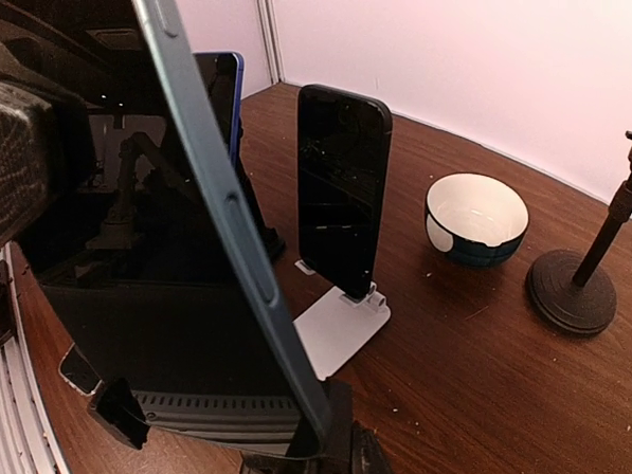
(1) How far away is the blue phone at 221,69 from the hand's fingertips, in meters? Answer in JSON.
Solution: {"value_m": 0.286}
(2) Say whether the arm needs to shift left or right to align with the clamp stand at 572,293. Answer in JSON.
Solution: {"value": "right"}
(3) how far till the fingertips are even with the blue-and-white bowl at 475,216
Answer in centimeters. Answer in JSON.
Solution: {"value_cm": 31.7}
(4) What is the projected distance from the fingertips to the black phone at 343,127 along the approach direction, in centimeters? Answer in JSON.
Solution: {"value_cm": 15.3}
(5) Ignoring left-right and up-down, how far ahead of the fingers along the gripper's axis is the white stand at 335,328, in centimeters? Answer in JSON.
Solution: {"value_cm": 21.3}
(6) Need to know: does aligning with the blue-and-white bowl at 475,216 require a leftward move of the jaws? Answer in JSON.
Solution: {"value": false}
